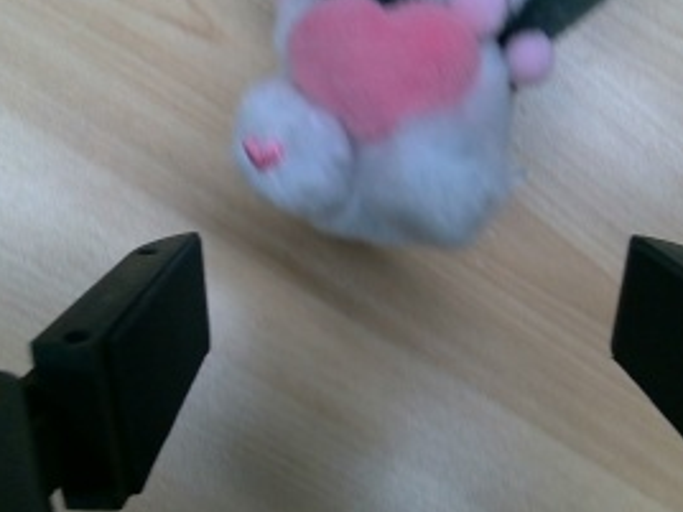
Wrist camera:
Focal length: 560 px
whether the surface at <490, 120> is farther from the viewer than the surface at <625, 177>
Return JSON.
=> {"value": false}
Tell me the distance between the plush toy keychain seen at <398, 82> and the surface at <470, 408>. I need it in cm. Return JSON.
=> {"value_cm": 9.7}
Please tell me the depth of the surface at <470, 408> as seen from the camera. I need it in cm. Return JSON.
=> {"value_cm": 14.9}
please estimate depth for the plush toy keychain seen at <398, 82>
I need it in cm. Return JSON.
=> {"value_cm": 8.6}
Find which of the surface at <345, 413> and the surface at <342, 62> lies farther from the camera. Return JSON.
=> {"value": "surface at <345, 413>"}
